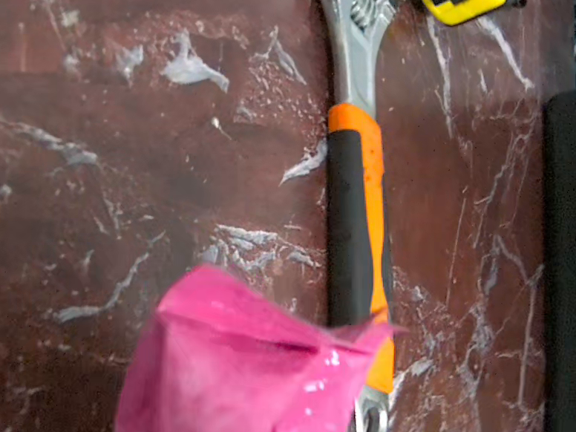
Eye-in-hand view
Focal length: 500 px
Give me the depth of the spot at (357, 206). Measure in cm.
19.1

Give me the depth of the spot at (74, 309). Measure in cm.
11.1

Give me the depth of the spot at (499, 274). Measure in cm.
34.7

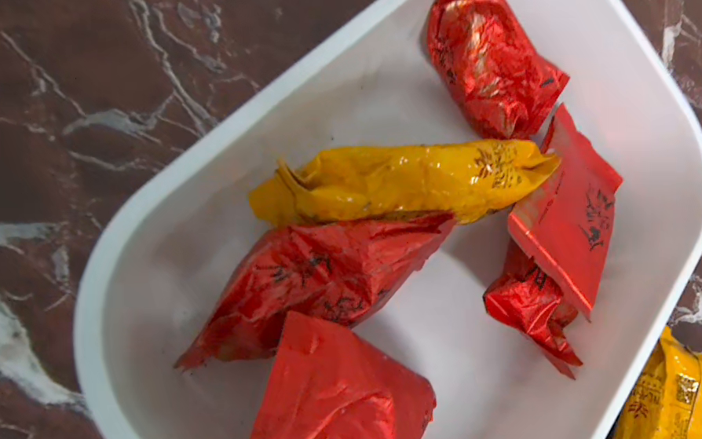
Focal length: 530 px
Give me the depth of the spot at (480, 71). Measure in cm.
24.0

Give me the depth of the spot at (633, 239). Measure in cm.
24.9

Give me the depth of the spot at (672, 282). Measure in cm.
20.6

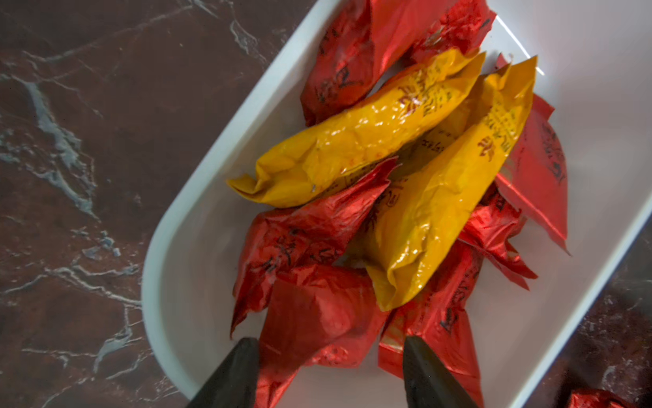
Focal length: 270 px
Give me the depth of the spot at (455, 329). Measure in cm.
13.1

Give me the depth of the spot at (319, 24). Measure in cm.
9.1

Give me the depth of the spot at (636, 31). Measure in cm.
12.5

